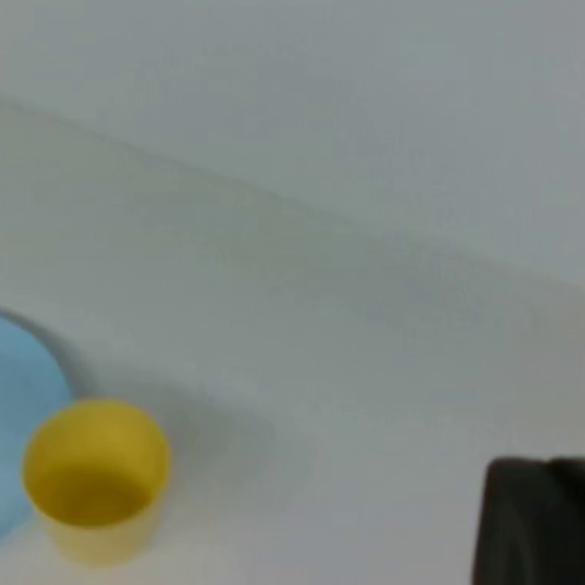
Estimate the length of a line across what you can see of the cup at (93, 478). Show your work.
Physical span ≈ 8.9 cm
Edges: (72, 558), (114, 399)
Span in pixels = √((114 − 72)² + (558 − 399)²) = 164 px
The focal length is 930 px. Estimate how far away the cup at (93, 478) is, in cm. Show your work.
Distance from the camera = focal length × physical span ÷ span in pixels = 930 × 8.9 ÷ 164 = 50.5 cm
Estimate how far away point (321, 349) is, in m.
0.63
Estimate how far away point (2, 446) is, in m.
0.57
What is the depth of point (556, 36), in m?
0.56
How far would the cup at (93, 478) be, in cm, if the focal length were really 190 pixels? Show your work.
Distance from the camera = focal length × physical span ÷ span in pixels = 190 × 8.9 ÷ 164 = 10.3 cm
